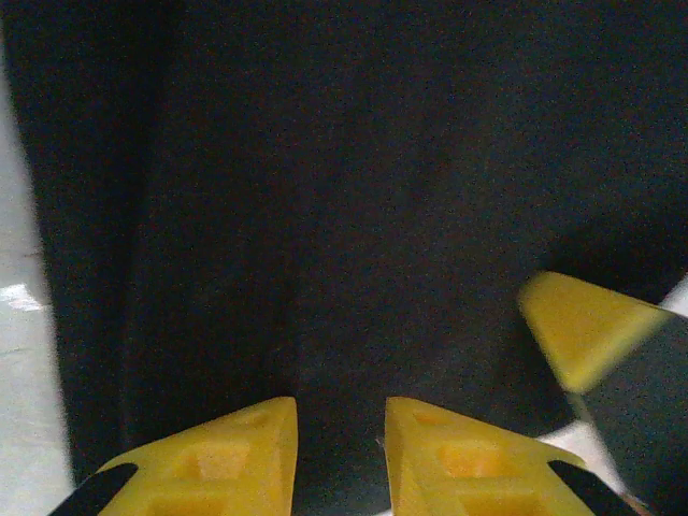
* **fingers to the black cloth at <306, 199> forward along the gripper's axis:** 2.3 cm.
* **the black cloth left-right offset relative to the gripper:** 0.8 cm to the left.
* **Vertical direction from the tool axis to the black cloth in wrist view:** Up.
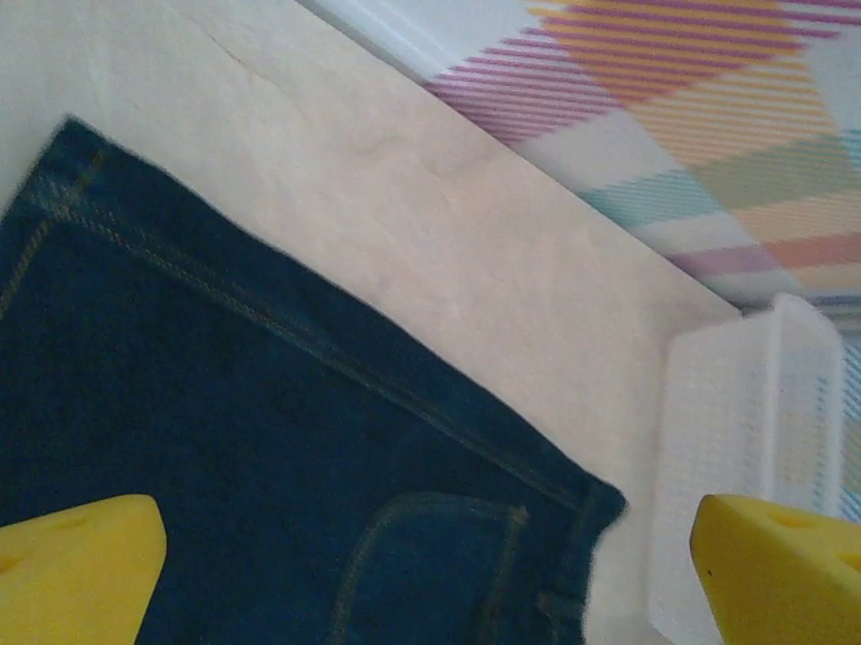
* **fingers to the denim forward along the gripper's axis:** 13.4 cm.
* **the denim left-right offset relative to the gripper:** 3.6 cm to the left.
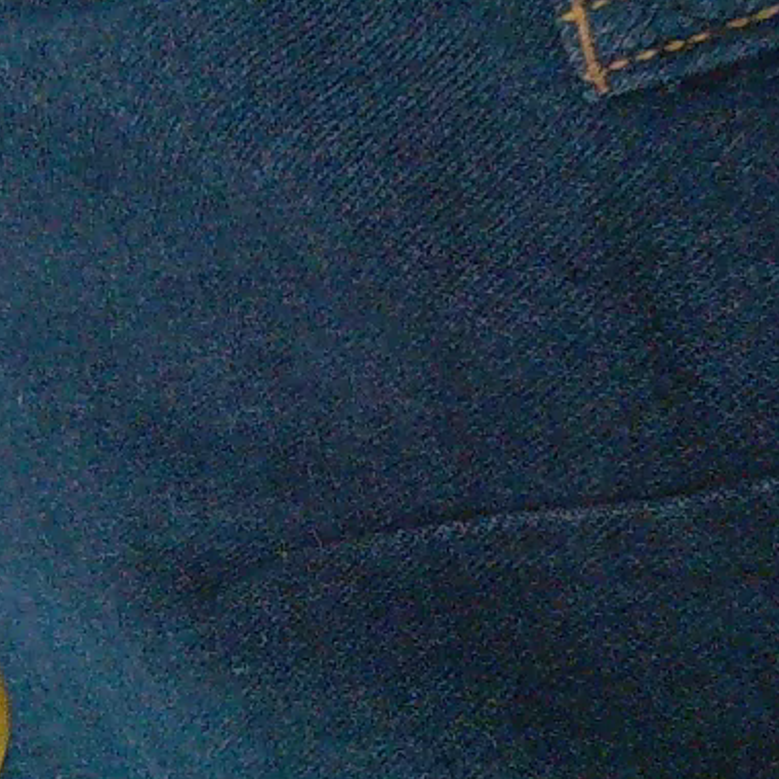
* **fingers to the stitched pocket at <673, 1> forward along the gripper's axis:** 3.2 cm.
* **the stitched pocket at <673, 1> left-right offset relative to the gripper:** 3.0 cm to the right.
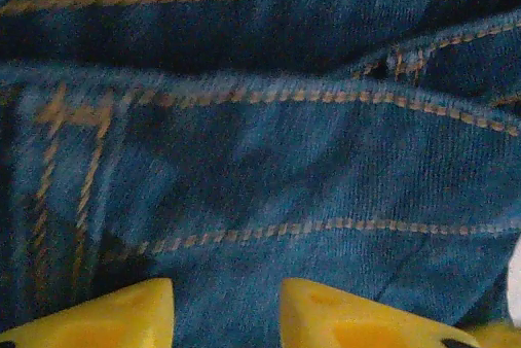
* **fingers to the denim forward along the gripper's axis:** 2.5 cm.
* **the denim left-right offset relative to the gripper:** 0.3 cm to the right.
